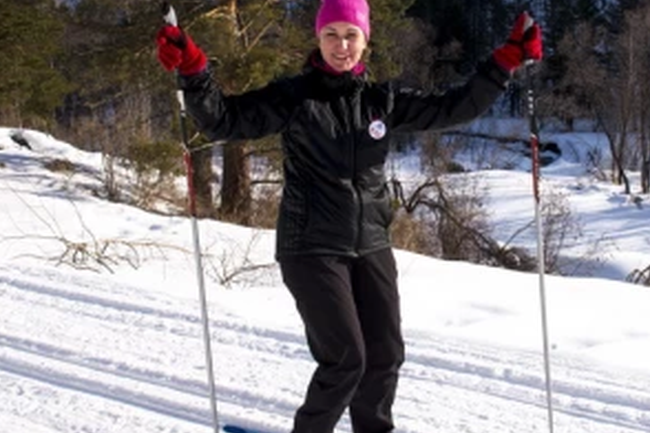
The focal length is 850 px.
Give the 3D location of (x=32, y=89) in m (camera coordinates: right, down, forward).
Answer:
(-7.65, -3.38, 23.23)

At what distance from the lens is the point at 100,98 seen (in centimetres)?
1440

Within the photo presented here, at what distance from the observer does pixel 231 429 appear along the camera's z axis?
13.8 feet

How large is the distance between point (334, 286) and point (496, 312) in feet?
11.8

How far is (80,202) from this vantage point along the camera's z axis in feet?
39.2

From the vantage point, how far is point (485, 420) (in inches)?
163

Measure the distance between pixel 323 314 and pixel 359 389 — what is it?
510mm

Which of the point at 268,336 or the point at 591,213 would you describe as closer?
the point at 268,336

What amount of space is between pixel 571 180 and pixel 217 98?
3209cm

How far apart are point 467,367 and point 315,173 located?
2.13 meters

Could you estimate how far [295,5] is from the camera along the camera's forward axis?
13.3m

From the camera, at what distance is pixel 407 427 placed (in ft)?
13.5

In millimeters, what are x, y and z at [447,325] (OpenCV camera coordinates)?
(888, 783, 6139)

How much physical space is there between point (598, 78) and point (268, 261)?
29.5 meters

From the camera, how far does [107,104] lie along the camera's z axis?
15.2 meters

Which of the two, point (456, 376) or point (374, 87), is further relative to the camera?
point (456, 376)

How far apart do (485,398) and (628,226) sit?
22.8 m

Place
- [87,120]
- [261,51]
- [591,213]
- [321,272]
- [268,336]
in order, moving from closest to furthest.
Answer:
[321,272] < [268,336] < [261,51] < [87,120] < [591,213]

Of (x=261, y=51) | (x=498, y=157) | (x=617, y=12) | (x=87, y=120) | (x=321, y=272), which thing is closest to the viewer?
(x=321, y=272)

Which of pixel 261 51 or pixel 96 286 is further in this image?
pixel 261 51

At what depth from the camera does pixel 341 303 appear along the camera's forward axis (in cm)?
318

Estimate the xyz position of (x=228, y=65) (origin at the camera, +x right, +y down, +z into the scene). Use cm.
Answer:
(-125, -201, 1136)

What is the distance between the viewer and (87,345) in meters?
5.51
